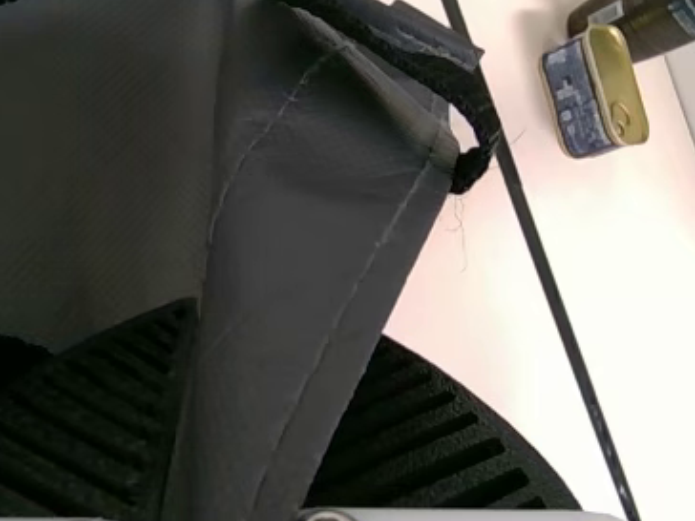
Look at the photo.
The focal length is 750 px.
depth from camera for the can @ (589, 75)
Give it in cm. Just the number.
60

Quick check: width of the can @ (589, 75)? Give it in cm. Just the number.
7

